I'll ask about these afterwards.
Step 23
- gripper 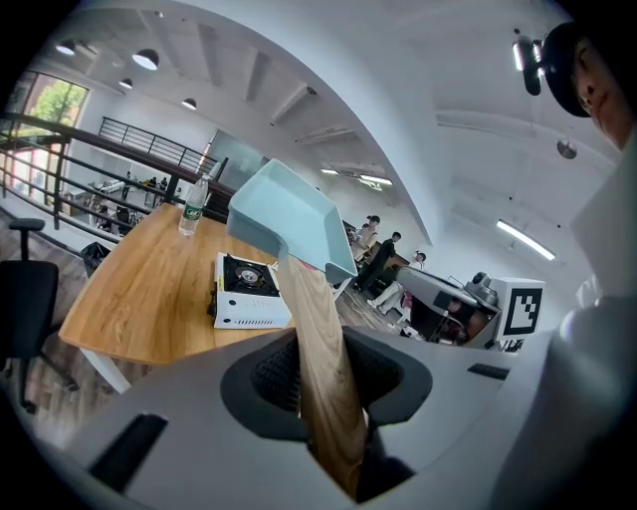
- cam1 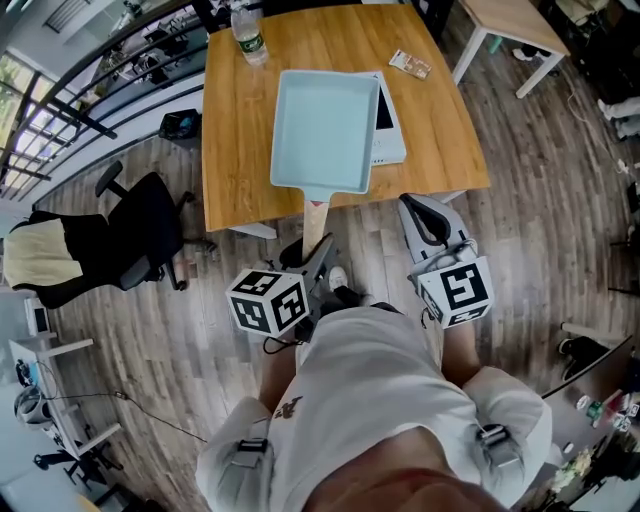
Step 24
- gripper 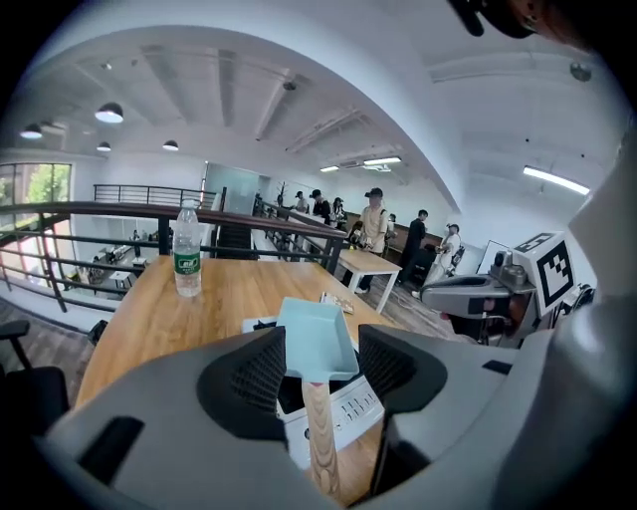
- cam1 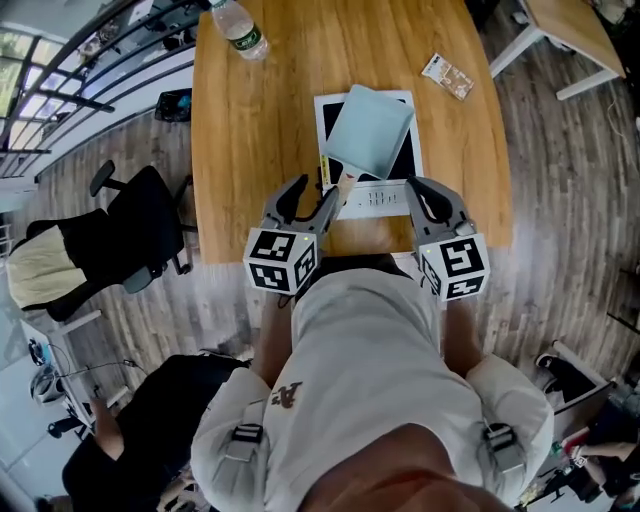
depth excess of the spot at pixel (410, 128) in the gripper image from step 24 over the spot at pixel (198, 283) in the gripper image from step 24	2 ft.
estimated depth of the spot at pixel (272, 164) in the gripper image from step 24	17 ft.
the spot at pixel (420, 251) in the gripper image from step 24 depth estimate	11 ft.
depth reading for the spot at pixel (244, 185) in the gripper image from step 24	17 ft.
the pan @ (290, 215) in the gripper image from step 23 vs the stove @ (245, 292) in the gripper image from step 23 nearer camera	The pan.
